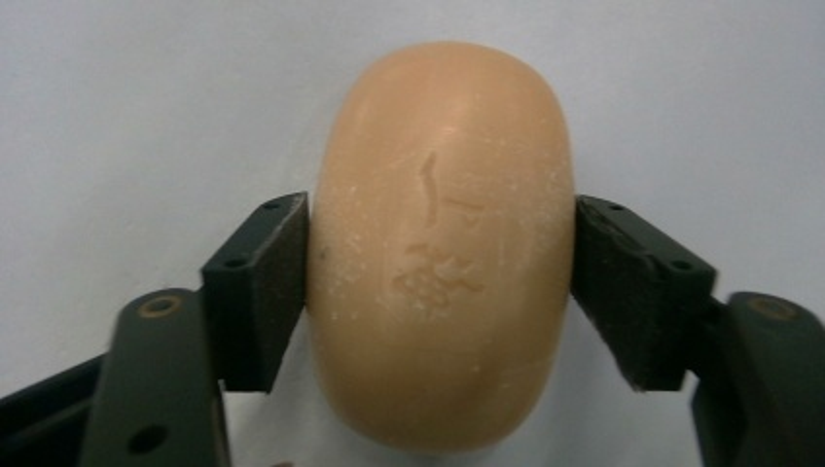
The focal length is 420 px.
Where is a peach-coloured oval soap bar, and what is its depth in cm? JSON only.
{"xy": [442, 230], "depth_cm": 7.8}
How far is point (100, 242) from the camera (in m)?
0.113
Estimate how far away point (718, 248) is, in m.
0.113
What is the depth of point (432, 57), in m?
0.090
